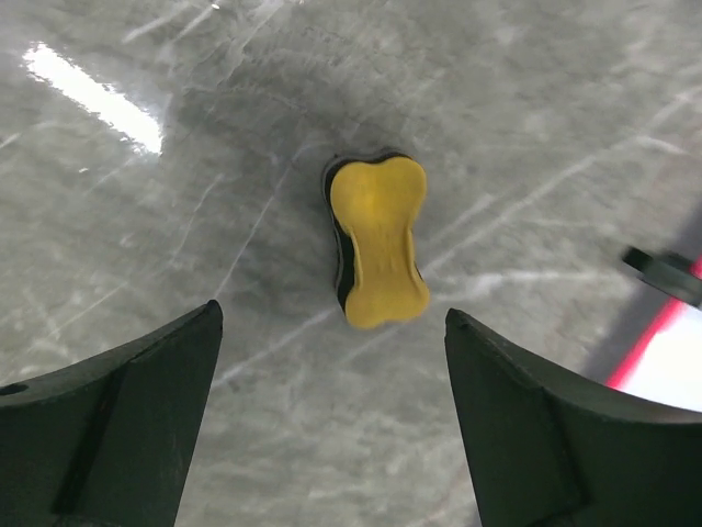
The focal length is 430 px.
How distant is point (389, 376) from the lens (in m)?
0.231

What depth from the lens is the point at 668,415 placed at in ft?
0.200

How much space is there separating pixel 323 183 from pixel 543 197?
0.102 metres

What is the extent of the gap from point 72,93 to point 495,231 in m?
0.175

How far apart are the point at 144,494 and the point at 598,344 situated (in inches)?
9.83

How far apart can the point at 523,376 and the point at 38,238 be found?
0.569ft

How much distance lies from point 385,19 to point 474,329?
110mm

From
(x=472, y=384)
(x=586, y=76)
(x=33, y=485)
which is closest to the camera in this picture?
(x=33, y=485)

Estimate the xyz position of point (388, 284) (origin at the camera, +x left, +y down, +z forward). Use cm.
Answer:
(-1.7, 0.8, 18.0)

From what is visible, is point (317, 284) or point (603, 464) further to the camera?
point (317, 284)

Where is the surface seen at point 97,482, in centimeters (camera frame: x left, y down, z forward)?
(4.5, 3.9, 7.6)

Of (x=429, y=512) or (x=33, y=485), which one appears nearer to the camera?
(x=33, y=485)

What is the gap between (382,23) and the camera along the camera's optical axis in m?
0.149

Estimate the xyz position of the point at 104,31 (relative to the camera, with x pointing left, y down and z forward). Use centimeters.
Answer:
(7.7, -7.4, 13.4)

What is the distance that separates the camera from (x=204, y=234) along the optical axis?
0.173 meters

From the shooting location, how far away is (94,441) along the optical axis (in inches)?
2.93

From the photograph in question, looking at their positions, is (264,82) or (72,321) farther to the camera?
(72,321)

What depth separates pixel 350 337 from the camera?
213mm

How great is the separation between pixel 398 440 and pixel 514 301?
110 mm

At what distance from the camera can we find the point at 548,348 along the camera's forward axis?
0.805 ft

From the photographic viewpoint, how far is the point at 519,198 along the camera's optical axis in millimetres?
193

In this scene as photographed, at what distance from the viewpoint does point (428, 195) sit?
0.184 metres

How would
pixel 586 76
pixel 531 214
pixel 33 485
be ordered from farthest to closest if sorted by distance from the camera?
pixel 531 214, pixel 586 76, pixel 33 485
